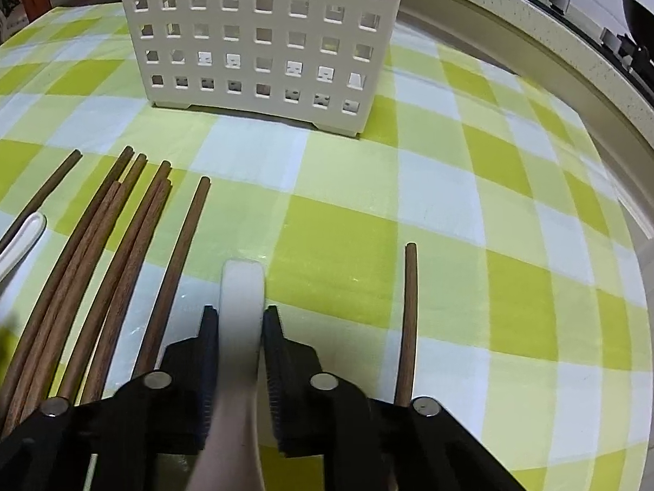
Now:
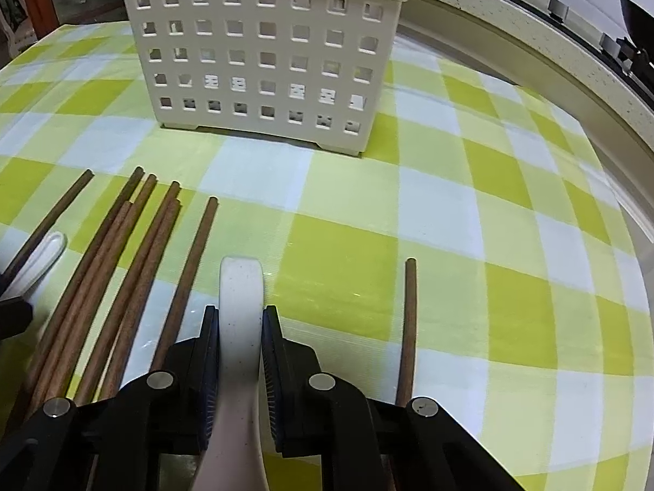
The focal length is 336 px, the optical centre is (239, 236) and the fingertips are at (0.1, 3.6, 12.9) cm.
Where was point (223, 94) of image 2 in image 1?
[217, 72]
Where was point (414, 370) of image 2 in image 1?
[414, 361]
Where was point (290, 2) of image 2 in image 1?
out of view
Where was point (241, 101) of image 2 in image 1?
[236, 78]
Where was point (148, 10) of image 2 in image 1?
out of view
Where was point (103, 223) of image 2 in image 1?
[91, 203]
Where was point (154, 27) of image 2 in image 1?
[146, 2]
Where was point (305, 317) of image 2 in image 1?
[302, 303]
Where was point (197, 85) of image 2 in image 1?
[190, 62]
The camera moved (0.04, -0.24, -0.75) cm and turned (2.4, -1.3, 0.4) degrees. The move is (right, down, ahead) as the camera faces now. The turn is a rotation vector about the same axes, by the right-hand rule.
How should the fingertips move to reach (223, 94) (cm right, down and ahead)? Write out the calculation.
Same point in image 1: (217, 72)
Lens distortion: too large to triangulate
Estimated depth ~ 18.8 cm
Right of the camera ~ -0.9 cm
Down from the camera ~ -8.5 cm
Offset = (right, down, depth) - fingertips = (-0.9, -8.5, 18.8) - (0.1, 3.6, 12.9) = (-1.0, -12.1, 5.9) cm
Would the fingertips close on that exact spot? no
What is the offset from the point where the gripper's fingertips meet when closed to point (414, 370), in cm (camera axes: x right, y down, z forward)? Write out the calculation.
Same point in image 1: (414, 361)
Lens distortion: too large to triangulate
Estimated depth ~ 12.4 cm
Right of the camera ~ 7.6 cm
Down from the camera ~ 5.9 cm
Offset = (right, down, depth) - fingertips = (7.6, 5.9, 12.4) - (0.1, 3.6, 12.9) = (7.5, 2.3, -0.5) cm
Would the fingertips close on that exact spot? no
